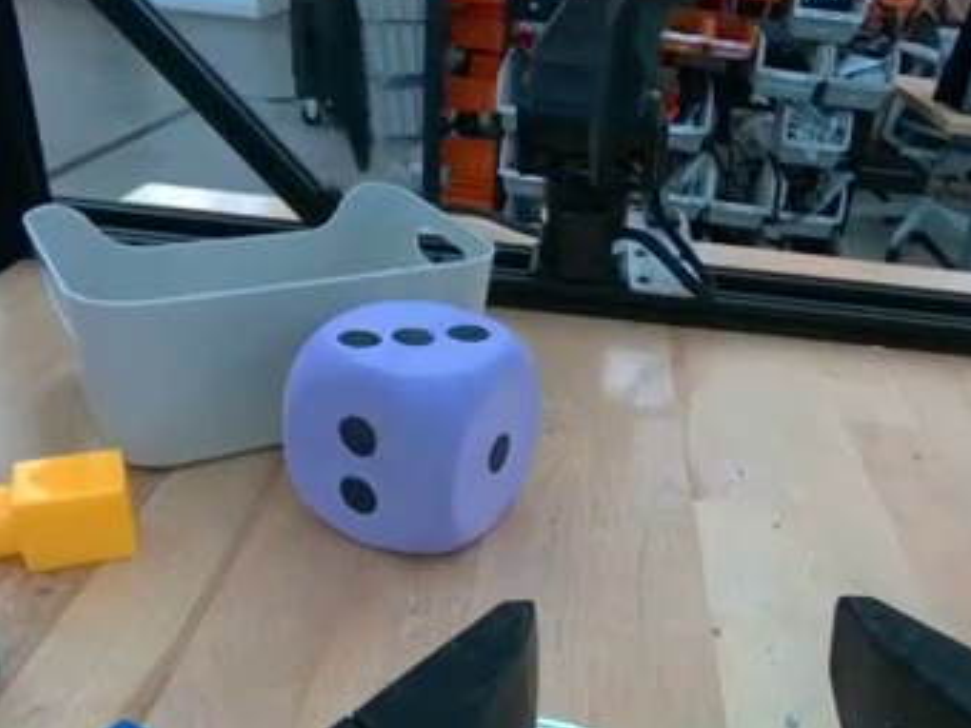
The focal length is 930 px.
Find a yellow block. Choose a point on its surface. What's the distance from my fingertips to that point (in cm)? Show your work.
Where the fingertips would meet: pixel (682, 634), depth ≈ 10.9 cm
Yellow block: pixel (58, 518), depth ≈ 33.4 cm
Ahead = object depth − fingertip depth = 33.4 − 10.9 = 22.5 cm
Right of the fingertips ≈ -20.5 cm
Down from the fingertips ≈ -0.3 cm
Straight-line distance = √(ahead² + right² + down²) = √(22.5² + (-20.5)² + (-0.3)²) = 30.4 cm
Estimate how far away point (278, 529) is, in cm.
37.9
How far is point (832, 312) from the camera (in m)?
0.613
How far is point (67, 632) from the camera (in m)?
0.318
